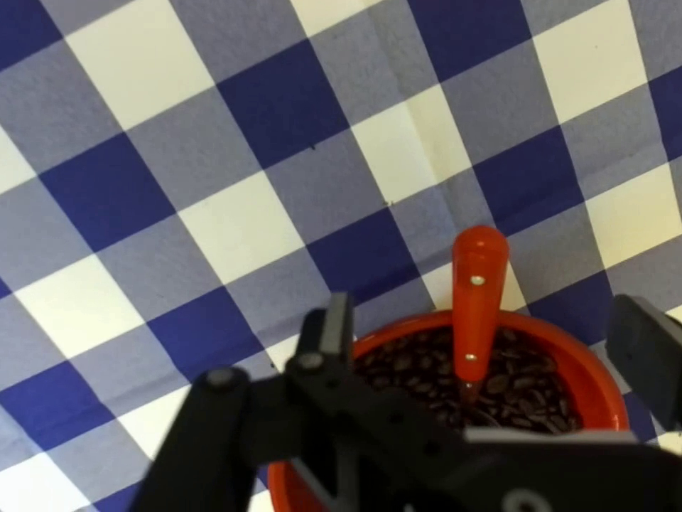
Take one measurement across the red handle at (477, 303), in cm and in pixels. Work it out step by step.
Physical size ≈ 1.9 cm
Edges: (453, 303), (499, 303)
Size in the image = 499 - 453 = 46 px
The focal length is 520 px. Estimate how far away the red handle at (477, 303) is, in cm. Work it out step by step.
Distance = focal length × physical size / size in the image = 520 × 1.9 / 46 = 21.5 cm
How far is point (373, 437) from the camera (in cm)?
9.0
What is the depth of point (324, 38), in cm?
22.2
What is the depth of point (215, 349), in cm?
27.0
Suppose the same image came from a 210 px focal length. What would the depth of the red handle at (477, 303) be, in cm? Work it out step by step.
Distance = focal length × physical size / size in the image = 210 × 1.9 / 46 = 8.7 cm
